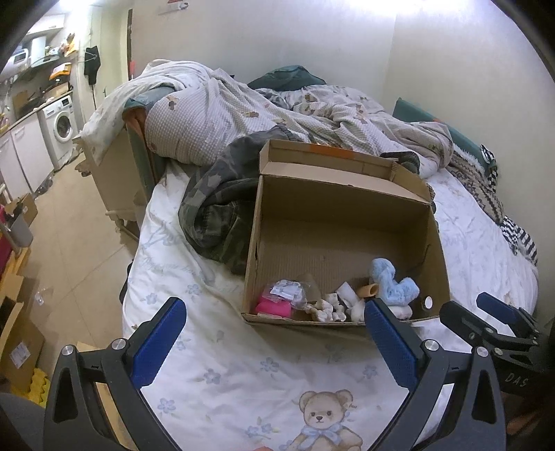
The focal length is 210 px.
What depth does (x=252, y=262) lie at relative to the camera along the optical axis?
0.25m

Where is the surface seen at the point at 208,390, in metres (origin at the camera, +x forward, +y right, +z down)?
(0.205, -0.082, 0.191)

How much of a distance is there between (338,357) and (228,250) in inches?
9.06

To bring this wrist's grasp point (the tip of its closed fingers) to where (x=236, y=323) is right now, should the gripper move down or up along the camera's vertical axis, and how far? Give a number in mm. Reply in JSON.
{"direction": "down", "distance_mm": 84}

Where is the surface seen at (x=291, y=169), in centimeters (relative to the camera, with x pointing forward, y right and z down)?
(34.0, 2.7, -10.9)

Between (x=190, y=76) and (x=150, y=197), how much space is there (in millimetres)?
565

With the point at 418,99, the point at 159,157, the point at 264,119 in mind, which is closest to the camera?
the point at 159,157

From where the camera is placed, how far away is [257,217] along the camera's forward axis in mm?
261

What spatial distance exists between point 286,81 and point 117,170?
1.17 metres

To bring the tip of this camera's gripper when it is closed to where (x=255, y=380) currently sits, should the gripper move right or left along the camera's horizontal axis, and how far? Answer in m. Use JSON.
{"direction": "left", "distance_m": 0.024}

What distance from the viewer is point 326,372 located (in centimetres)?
23.7

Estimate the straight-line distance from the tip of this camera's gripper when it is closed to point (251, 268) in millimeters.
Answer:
110

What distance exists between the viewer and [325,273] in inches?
13.00

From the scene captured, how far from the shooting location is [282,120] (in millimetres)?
653

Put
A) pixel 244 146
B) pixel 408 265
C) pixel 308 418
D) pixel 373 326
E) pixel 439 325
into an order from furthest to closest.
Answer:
1. pixel 244 146
2. pixel 408 265
3. pixel 439 325
4. pixel 308 418
5. pixel 373 326

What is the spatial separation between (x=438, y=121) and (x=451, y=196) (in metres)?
0.71

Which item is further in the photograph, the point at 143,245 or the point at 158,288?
the point at 143,245

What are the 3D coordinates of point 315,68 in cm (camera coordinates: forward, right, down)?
(126.8, 31.5, -130.7)

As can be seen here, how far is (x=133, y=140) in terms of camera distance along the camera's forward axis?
42.2 cm

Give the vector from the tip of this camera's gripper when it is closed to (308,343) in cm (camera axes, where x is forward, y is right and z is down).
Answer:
(13.1, 4.6, 11.1)

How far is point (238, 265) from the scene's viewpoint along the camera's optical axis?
327mm

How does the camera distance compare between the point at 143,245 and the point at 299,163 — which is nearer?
the point at 143,245

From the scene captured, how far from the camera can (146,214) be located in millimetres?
422

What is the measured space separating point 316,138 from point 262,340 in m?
0.54

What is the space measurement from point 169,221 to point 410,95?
1.82m

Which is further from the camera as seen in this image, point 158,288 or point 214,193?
point 214,193

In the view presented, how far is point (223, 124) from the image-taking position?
485 millimetres
